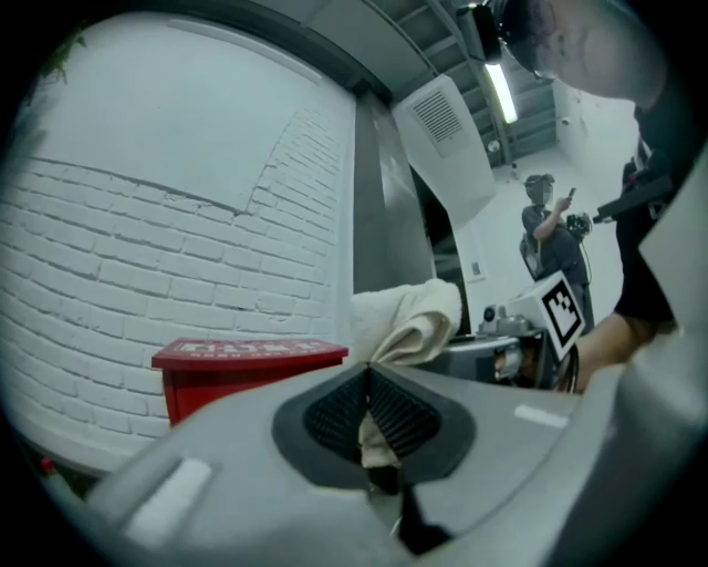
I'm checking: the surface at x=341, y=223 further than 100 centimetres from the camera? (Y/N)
N
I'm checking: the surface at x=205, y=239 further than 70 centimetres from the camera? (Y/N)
N
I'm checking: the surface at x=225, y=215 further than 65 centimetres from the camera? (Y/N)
N
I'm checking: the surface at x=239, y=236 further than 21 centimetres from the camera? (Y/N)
Y
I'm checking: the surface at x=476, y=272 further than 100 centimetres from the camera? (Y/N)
Y
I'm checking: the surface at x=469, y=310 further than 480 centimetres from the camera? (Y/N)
N
